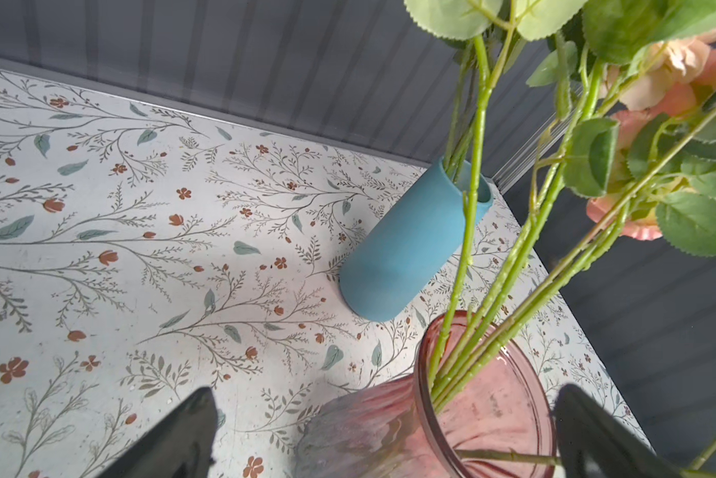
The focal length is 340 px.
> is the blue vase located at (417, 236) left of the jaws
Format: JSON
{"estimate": false}
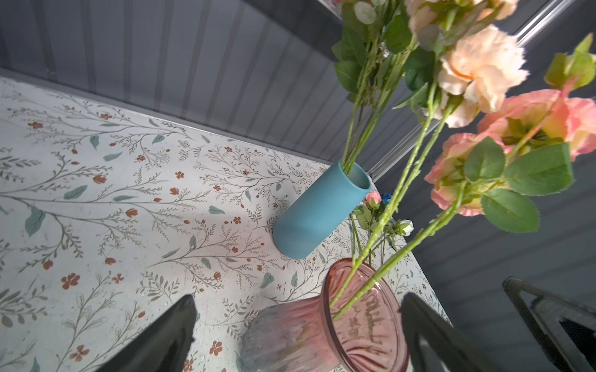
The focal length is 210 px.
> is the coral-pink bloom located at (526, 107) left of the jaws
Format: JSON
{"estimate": false}
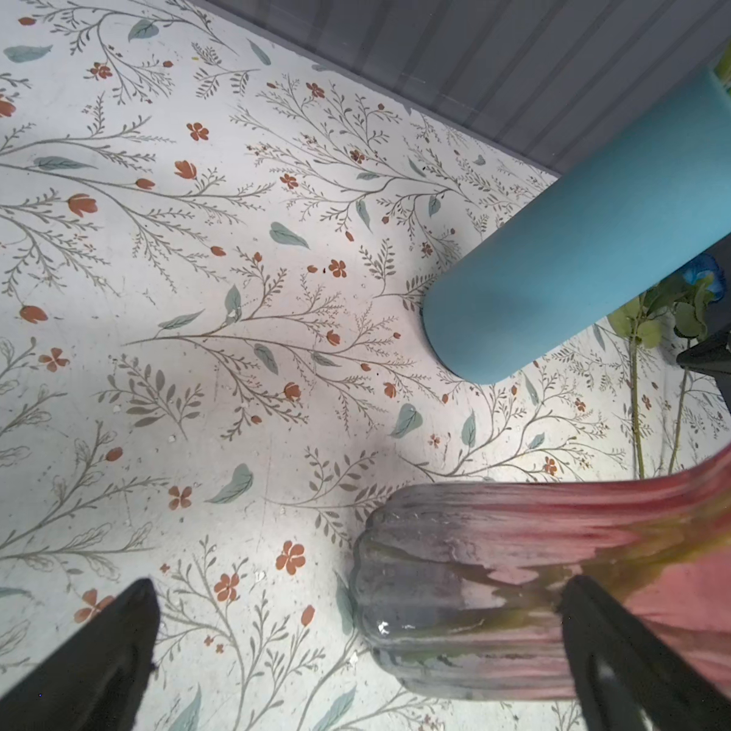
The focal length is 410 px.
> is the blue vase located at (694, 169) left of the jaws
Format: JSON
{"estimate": false}
